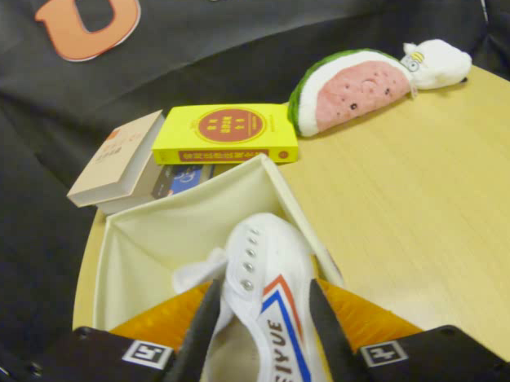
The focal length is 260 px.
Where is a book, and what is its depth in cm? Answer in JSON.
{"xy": [212, 134], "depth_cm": 46.9}
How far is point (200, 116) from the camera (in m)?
0.514
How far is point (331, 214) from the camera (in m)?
0.370
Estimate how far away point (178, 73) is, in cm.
63.6
